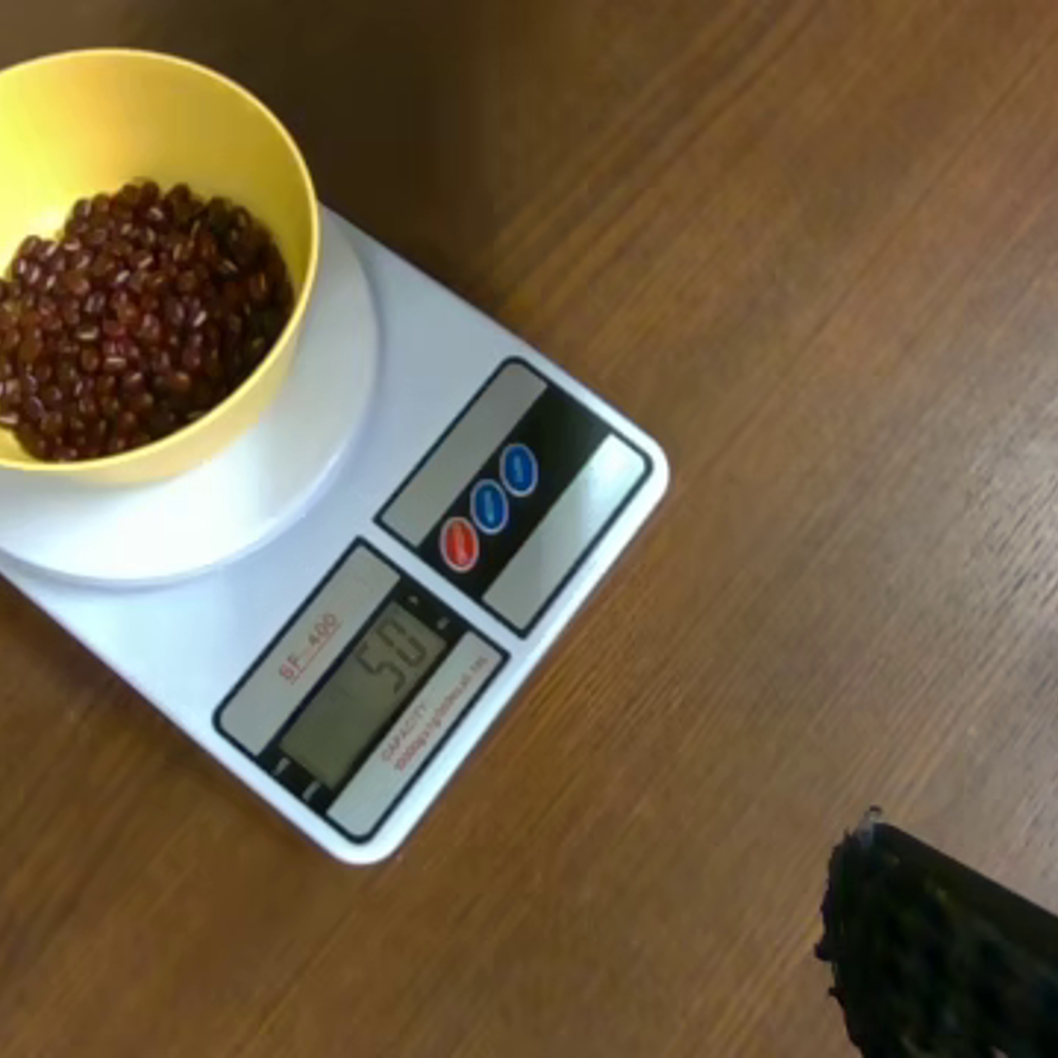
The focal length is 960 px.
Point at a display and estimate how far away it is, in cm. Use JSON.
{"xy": [383, 665], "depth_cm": 27.2}
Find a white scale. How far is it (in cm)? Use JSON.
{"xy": [324, 589], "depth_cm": 27.4}
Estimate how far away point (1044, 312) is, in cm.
31.2
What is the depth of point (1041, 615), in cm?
28.5
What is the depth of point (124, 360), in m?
0.27
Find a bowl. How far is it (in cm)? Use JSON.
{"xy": [89, 119], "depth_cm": 26.6}
